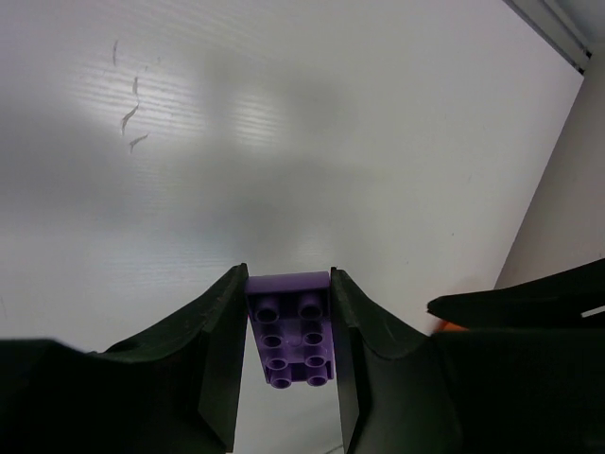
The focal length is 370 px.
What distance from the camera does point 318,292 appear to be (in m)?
0.14

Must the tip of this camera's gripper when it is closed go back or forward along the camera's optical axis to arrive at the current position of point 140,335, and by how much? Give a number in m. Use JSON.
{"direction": "back", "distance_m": 0.069}

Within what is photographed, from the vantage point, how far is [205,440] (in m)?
0.08

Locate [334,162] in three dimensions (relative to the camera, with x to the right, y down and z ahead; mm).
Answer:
(28, -66, 373)

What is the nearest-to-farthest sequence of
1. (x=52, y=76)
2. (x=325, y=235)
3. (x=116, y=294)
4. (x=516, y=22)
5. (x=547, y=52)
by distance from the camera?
(x=52, y=76), (x=116, y=294), (x=325, y=235), (x=516, y=22), (x=547, y=52)

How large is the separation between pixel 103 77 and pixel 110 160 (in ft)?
0.17

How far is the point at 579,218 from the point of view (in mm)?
731

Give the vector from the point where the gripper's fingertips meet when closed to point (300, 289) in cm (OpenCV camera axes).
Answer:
(0.5, 0.4, -1.6)

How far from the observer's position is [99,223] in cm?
26.0

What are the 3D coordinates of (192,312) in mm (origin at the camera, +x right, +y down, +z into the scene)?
(-29, 22, 94)

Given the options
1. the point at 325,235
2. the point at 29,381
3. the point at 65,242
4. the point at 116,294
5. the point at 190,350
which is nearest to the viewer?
the point at 29,381

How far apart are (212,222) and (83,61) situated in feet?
0.47

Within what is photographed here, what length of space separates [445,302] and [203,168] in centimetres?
20.1

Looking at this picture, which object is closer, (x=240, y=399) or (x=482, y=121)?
(x=240, y=399)

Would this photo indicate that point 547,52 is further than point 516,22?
Yes

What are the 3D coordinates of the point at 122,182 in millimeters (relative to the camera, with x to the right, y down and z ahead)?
(-129, -32, 259)

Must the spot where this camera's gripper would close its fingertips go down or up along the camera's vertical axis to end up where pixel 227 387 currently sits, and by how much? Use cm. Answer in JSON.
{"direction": "down", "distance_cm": 2.6}

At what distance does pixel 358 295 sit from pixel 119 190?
0.22m

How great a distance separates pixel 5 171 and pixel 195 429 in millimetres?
224

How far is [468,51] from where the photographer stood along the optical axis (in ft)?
1.43

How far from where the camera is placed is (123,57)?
23.1cm

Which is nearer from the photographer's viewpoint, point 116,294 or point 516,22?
point 116,294

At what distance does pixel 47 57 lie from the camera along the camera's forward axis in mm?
209

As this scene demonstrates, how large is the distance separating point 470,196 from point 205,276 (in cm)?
42.9

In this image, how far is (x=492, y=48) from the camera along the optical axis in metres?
0.46

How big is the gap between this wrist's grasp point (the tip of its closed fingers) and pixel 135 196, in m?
0.17

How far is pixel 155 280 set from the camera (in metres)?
0.30
